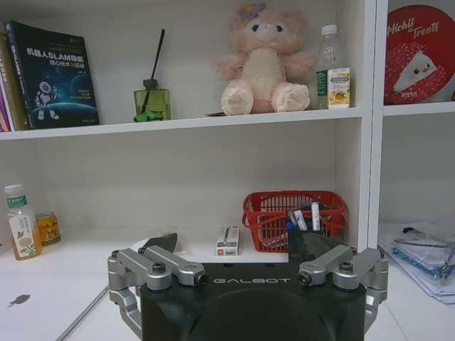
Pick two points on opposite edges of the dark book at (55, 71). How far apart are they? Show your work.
Physical size ≈ 19.4 cm
Opposite edges: (19, 79), (88, 65)
Size in the image = √((88 − 19)² + (79 − 65)²) = 70 px
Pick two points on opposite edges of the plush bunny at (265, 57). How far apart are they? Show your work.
Physical size ≈ 21.1 cm
Opposite edges: (219, 61), (311, 54)
Size in the image = √((311 − 219)² + (61 − 54)²) = 92 px
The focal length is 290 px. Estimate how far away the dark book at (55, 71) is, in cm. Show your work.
Depth = focal length × physical size ÷ size in the image = 290 × 19.4 ÷ 70 = 80.4 cm
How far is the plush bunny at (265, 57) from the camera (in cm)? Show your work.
Depth = focal length × physical size ÷ size in the image = 290 × 21.1 ÷ 92 = 66.5 cm
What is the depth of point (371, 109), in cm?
55.3
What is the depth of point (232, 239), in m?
0.775
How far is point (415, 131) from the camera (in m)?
0.768
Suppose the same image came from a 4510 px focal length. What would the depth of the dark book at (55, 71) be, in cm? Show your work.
Depth = focal length × physical size ÷ size in the image = 4510 × 19.4 ÷ 70 = 1249.9 cm
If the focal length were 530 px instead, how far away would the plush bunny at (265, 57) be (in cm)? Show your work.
Depth = focal length × physical size ÷ size in the image = 530 × 21.1 ÷ 92 = 121.6 cm
